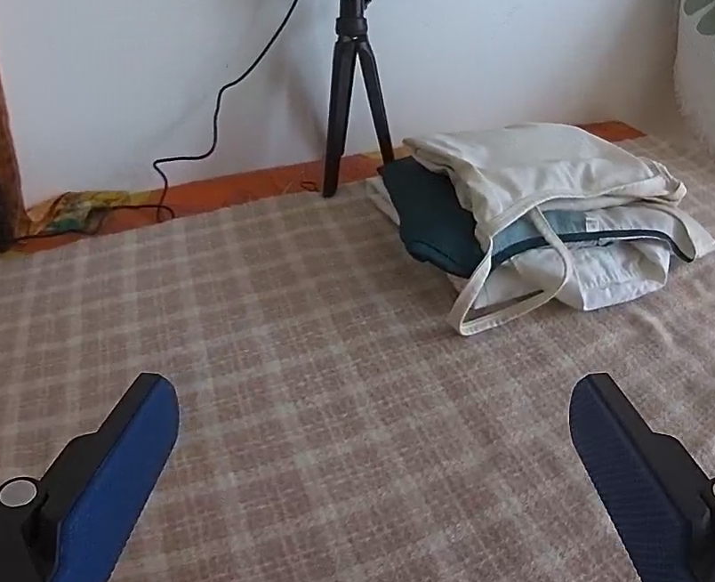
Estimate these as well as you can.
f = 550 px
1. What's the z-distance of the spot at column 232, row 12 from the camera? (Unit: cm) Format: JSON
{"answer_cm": 49.8}
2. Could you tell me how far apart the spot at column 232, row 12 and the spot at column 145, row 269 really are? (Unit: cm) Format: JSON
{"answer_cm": 27.5}
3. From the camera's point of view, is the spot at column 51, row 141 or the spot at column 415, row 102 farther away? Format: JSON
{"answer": "spot at column 415, row 102"}
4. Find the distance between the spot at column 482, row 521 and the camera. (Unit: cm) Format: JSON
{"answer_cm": 27.7}
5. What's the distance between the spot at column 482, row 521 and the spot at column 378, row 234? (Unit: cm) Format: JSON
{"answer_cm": 28.8}
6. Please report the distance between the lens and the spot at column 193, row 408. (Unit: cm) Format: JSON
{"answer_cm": 34.1}
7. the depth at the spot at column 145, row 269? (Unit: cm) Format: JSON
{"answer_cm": 45.7}
